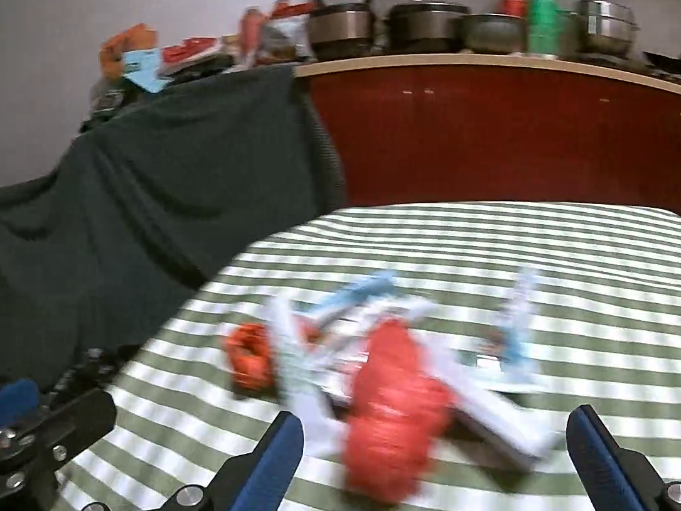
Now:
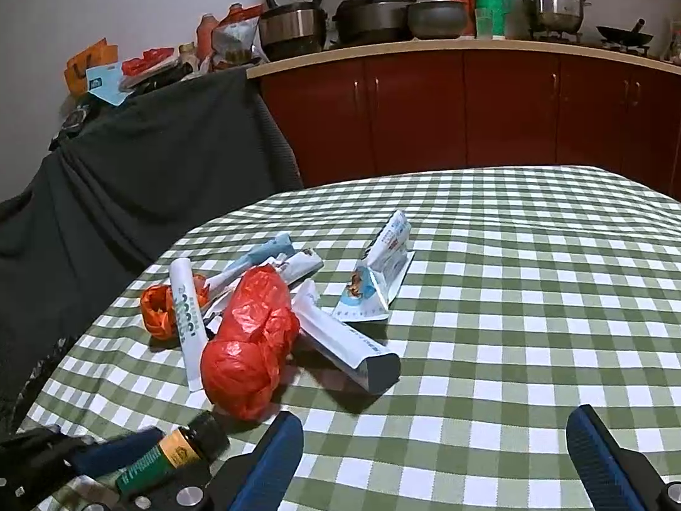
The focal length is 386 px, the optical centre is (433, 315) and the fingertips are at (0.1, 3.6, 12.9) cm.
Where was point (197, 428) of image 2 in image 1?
out of view
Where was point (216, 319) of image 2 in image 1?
[332, 377]
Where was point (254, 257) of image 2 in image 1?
[356, 295]
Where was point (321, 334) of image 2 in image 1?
[478, 408]
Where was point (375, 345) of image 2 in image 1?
[530, 419]
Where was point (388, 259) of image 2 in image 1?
[526, 320]
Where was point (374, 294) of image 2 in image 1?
[521, 361]
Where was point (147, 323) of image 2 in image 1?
[236, 369]
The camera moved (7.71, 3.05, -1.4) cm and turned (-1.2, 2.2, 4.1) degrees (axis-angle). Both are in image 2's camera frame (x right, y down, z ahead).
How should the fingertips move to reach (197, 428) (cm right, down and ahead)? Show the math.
In image 1: out of view, so can't triangulate
Depth ≈ 15.5 cm
Right of the camera ≈ -11.4 cm
Down from the camera ≈ 5.5 cm
From the fingertips = (right, down, depth) − fingertips = (-11.4, 5.5, 15.5) − (0.1, 3.6, 12.9) = (-11.5, 1.9, 2.6) cm
Would closing now pinch that exact spot? no
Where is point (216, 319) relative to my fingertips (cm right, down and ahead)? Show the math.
In image 1: (332, 377)
Lens distortion: too large to triangulate
Depth ≈ 22.1 cm
Right of the camera ≈ -14.0 cm
Down from the camera ≈ 0.3 cm
From the fingertips = (right, down, depth) − fingertips = (-14.0, 0.3, 22.1) − (0.1, 3.6, 12.9) = (-14.1, -3.3, 9.2) cm
Would closing now pinch that exact spot? no
